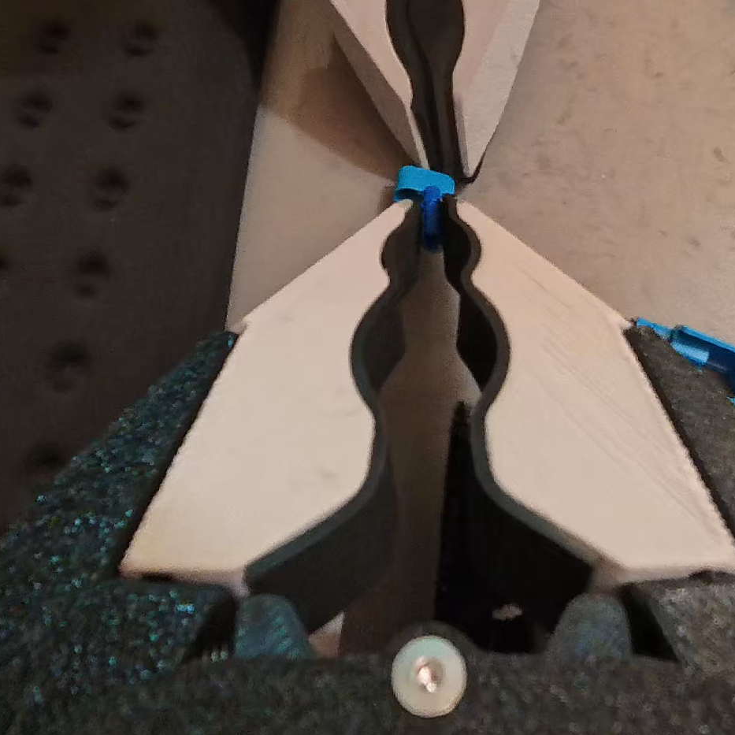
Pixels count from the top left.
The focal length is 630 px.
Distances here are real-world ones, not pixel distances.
> how far is it the spot at <636, 150> to the spot at <311, 500>
5.2 inches.
> What's the z-distance of the spot at <420, 428> from the camera?
6.0 inches.
> I need the actual distance from the spot at <420, 428> to the spot at <221, 547>, not the on-screen one.
3.4 inches.
> Depth estimate for the spot at <221, 547>, please.
2.8 inches.
> Report the point-to-point distance between the spot at <453, 569> and the spot at <225, 151>.
4.5 inches.
> Which has the larger distance to the camera, the spot at <311, 500> or the spot at <225, 151>?
The spot at <225, 151>.
